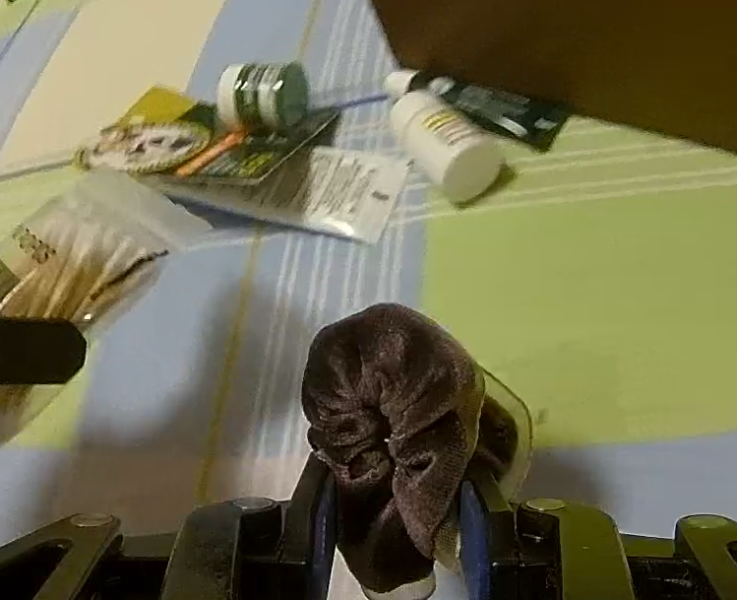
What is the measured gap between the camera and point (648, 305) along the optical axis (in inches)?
9.20

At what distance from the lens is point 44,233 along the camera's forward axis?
210 millimetres

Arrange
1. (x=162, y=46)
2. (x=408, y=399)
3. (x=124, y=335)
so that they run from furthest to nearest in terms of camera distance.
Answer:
(x=162, y=46), (x=124, y=335), (x=408, y=399)

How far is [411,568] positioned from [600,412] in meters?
0.121

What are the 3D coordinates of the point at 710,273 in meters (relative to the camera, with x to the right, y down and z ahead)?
(0.116, -0.009, 0.231)

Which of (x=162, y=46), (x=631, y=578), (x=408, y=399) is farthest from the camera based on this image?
(x=162, y=46)

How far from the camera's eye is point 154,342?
29.8 centimetres

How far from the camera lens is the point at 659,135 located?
0.881 ft

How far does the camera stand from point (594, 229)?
25.8 cm

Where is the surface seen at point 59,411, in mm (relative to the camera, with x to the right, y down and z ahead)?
(-133, 48, 295)

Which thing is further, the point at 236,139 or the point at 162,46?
the point at 162,46

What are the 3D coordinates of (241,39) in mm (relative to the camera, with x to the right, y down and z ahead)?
(-73, -147, 395)

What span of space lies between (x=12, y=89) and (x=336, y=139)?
0.946 ft

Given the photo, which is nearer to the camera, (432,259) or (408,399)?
(408,399)

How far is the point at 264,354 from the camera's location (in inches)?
10.88

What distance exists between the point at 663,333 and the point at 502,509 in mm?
147

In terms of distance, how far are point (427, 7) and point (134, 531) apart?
0.231 meters

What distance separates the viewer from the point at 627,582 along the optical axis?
0.075 metres

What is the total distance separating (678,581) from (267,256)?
24.2 cm

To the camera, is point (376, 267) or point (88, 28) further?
point (88, 28)

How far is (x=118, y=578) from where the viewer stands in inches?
3.32

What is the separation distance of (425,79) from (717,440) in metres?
0.196

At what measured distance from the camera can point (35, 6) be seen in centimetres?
53.2
